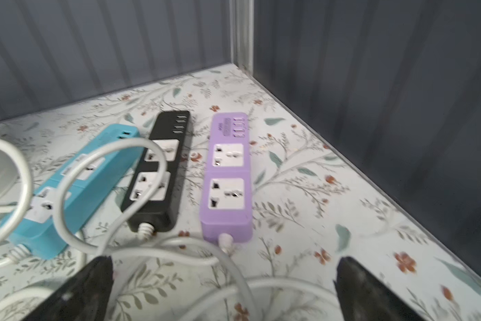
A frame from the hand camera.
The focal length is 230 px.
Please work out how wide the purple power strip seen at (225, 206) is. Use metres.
0.047
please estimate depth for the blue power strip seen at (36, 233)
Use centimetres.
19.4
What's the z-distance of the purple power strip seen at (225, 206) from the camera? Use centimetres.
21.2
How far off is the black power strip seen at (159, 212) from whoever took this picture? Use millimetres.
215
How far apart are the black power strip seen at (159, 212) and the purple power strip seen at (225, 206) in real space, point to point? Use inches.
2.4
